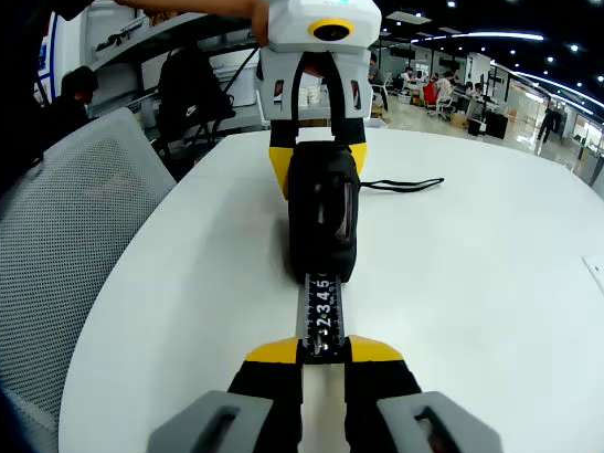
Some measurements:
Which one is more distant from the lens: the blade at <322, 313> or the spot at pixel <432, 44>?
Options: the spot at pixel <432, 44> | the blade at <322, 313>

the spot at pixel <432, 44>

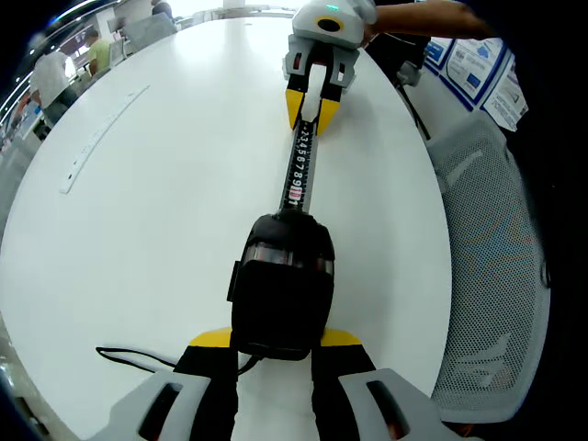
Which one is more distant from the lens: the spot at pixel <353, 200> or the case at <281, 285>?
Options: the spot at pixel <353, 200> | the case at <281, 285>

the spot at pixel <353, 200>

